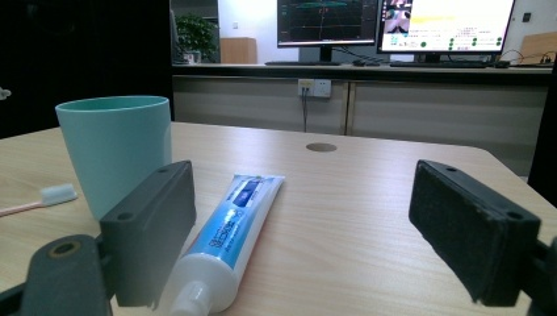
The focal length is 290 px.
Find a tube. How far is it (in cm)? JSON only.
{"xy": [209, 269], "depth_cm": 14.9}
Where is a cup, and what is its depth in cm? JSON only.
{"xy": [114, 128], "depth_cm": 21.1}
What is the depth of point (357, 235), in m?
0.233
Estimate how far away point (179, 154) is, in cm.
42.3
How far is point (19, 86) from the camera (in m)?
0.927
